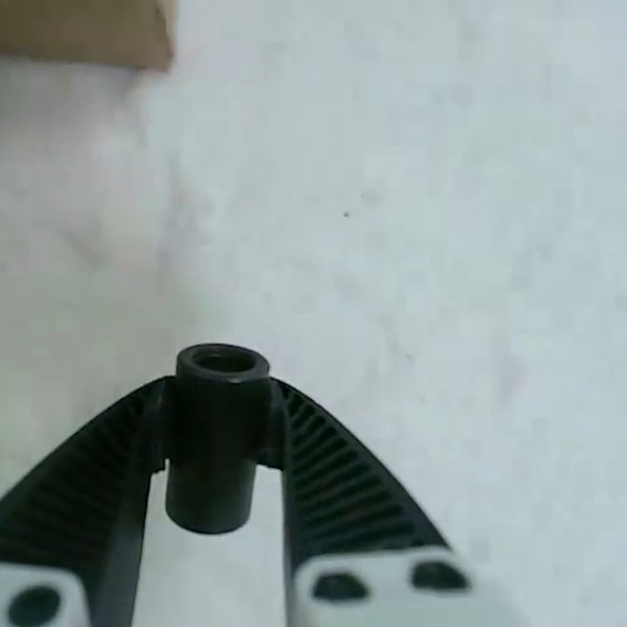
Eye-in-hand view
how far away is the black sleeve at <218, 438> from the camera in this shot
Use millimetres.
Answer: 116
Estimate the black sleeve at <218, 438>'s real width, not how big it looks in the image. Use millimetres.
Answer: 20
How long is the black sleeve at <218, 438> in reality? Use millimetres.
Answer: 39
